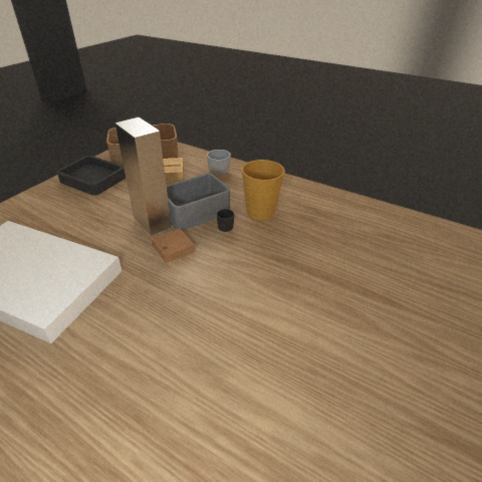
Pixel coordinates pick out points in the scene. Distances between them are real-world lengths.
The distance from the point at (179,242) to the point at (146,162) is 16 cm.
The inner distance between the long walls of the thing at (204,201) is 8 cm.
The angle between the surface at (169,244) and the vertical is 88 deg.
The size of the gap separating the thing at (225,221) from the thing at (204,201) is 2 cm.
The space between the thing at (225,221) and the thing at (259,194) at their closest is 4 cm.
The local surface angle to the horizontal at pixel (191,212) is 90 deg.
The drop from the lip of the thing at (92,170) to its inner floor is 2 cm.
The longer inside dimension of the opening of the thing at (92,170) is 11 cm.
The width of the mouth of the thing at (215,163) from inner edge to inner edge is 5 cm.
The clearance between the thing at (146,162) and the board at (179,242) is 3 cm.
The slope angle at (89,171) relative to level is 0 deg.
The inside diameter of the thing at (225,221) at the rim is 3 cm.
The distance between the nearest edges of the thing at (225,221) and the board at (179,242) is 7 cm.
